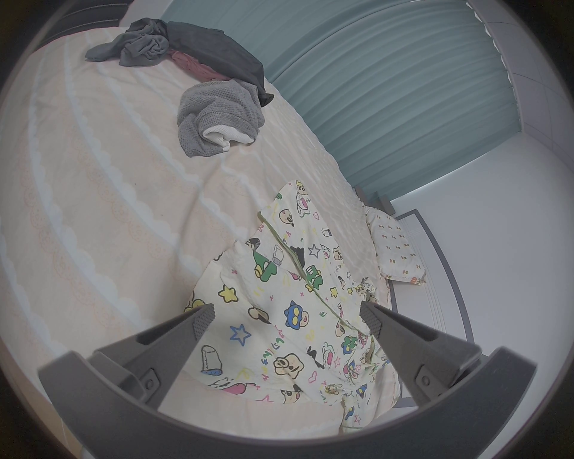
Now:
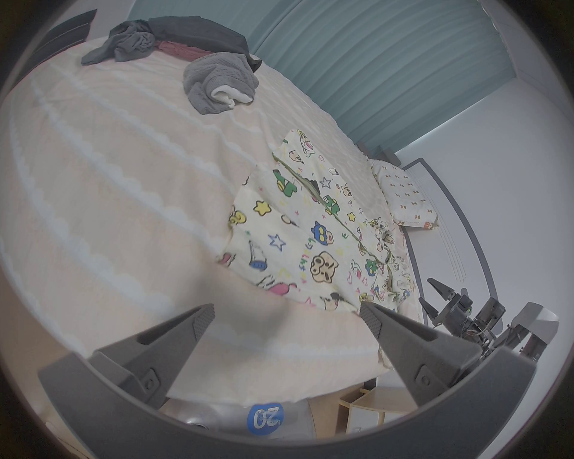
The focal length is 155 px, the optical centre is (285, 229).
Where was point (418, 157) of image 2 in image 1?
[413, 208]
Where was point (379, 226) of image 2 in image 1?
[365, 291]
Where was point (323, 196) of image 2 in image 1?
[307, 267]
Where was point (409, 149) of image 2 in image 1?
[405, 198]
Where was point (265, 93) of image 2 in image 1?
[271, 131]
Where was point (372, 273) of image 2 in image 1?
[349, 351]
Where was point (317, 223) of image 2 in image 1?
[292, 303]
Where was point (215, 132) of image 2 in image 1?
[196, 186]
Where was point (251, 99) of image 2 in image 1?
[252, 140]
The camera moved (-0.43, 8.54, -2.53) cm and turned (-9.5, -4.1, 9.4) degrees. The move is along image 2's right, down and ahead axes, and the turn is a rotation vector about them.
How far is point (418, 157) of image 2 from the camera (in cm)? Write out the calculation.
Match in image 1: (413, 208)
Lens distortion: too large to triangulate
Estimated depth ≈ 111.1 cm
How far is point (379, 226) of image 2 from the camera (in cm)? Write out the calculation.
Match in image 1: (365, 291)
Lens distortion: too large to triangulate
Estimated depth ≈ 46.3 cm
